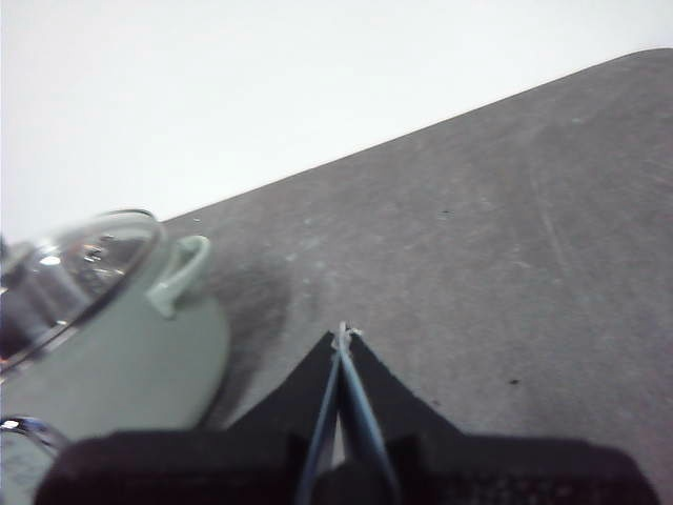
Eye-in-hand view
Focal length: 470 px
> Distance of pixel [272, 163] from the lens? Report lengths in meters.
I'd estimate 0.770 m.
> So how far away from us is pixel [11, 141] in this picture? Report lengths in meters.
Somewhere near 0.742 m.
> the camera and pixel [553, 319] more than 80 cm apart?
No.
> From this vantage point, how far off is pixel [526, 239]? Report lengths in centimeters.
I'd say 42.6 cm.
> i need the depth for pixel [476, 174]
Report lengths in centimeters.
The depth is 56.3 cm.
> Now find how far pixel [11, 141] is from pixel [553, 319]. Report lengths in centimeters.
That's roughly 81.2 cm.
